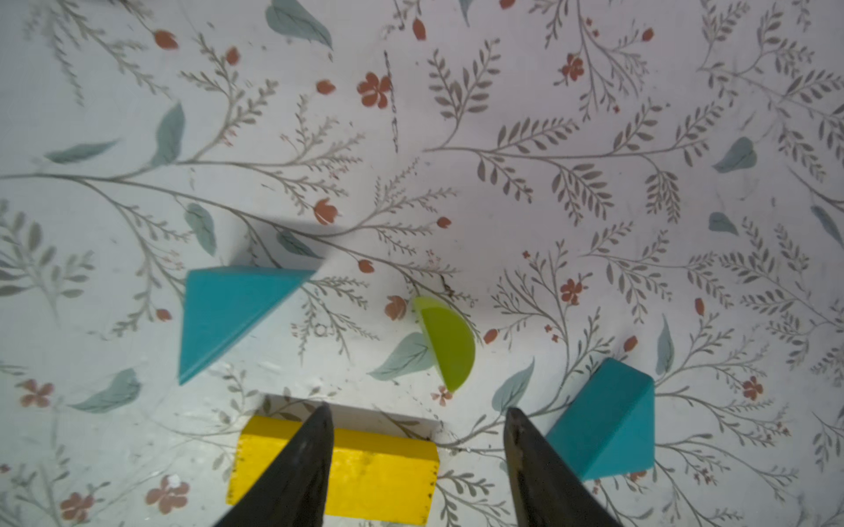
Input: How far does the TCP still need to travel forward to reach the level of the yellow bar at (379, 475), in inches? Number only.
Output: 0.6
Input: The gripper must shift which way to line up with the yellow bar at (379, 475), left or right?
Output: left
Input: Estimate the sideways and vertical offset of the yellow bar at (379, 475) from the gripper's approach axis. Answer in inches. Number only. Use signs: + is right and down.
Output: (-0.7, 2.2)
